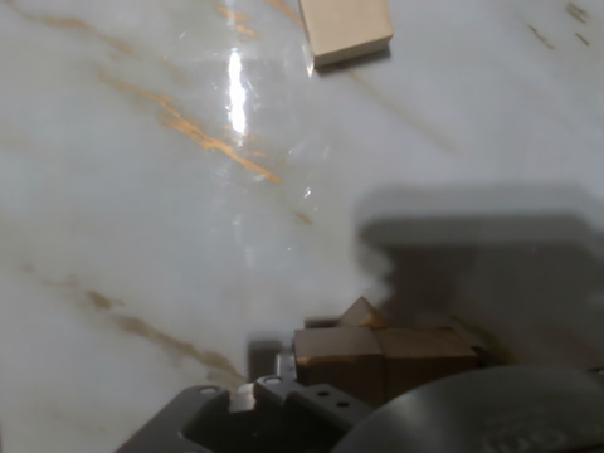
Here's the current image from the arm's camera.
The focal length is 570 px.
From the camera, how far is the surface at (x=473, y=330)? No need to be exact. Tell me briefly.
The range from the camera to the surface at (x=473, y=330) is 10in.
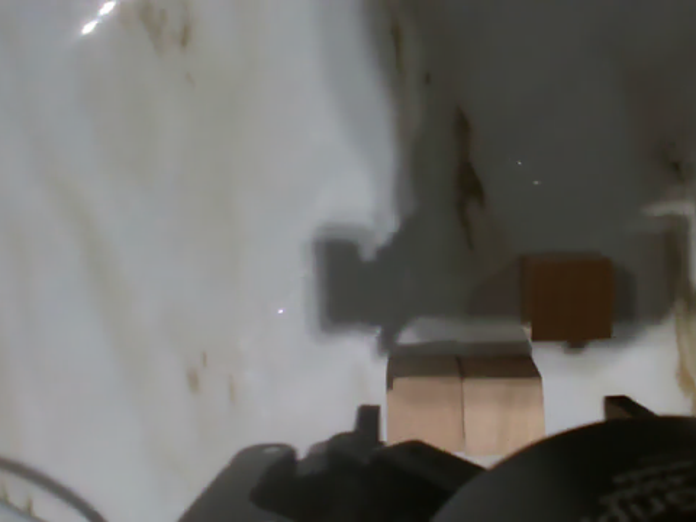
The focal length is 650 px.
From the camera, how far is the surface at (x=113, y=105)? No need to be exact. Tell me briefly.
The range from the camera to the surface at (x=113, y=105) is 11in.
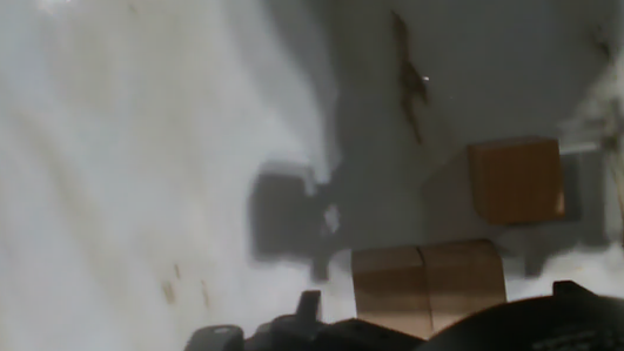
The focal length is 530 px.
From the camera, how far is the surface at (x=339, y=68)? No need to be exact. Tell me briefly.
The range from the camera to the surface at (x=339, y=68) is 9in.
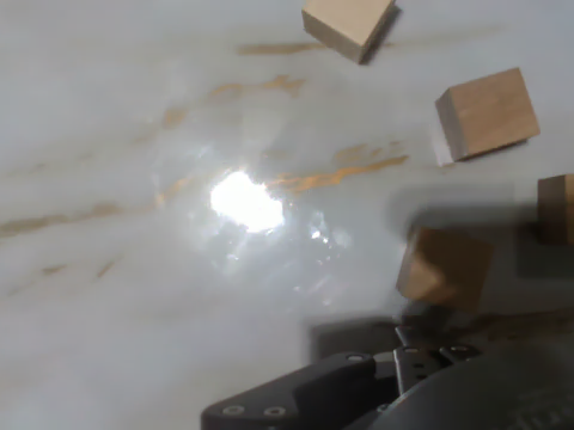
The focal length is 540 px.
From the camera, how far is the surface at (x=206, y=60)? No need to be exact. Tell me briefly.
The range from the camera to the surface at (x=206, y=60) is 10in.
